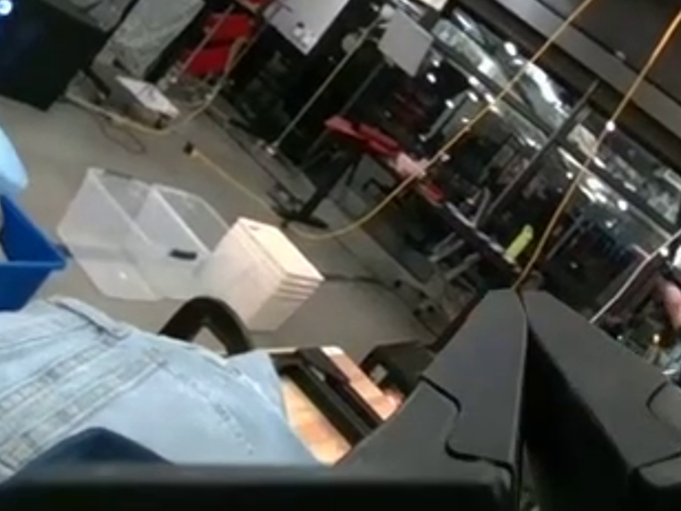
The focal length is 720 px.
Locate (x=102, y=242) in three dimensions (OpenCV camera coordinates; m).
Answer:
(-1.034, -0.065, 3.353)

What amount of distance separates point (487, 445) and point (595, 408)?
0.013 metres

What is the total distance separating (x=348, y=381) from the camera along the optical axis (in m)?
0.960

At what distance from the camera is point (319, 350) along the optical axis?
98.7 cm

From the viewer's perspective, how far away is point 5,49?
149.51 inches

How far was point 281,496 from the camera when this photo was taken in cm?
3.7

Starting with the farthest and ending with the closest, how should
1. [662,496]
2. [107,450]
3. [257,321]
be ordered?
[257,321], [107,450], [662,496]

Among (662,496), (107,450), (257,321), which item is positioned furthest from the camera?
(257,321)

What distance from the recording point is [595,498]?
6.5cm

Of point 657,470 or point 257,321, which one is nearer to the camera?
point 657,470

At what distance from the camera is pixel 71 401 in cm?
48.2

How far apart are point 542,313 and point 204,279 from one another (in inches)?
139.63

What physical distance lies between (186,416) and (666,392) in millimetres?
481

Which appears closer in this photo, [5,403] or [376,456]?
[376,456]

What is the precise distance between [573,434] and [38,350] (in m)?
0.496

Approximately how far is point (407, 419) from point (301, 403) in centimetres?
81.6

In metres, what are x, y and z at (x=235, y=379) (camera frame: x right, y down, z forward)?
(-0.080, 0.097, 0.592)

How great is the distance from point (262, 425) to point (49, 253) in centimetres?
225.4

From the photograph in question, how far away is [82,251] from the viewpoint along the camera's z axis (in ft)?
11.012

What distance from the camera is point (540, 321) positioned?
0.091 meters

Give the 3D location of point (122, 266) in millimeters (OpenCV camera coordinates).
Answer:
(-948, 42, 3354)

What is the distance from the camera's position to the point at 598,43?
14.842 feet
